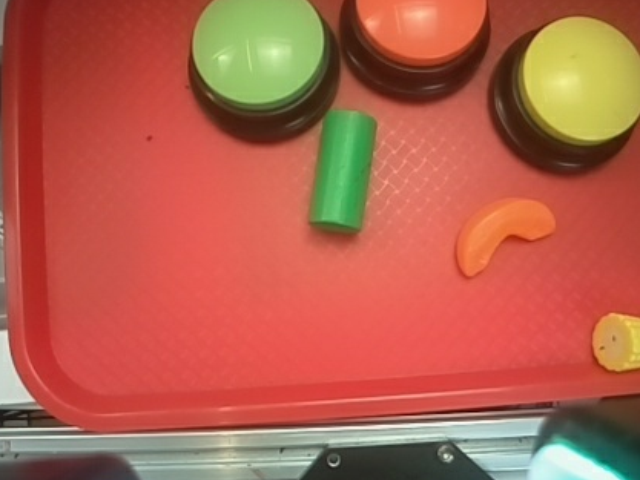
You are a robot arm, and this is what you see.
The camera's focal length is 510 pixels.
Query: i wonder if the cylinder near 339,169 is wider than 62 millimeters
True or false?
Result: False.
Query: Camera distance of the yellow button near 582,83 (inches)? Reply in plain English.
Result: In this image, the depth of the yellow button near 582,83 is roughly 10.5 inches.
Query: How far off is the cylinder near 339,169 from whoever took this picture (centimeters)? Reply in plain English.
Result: The distance between the lens and the cylinder near 339,169 is 27.3 centimeters.
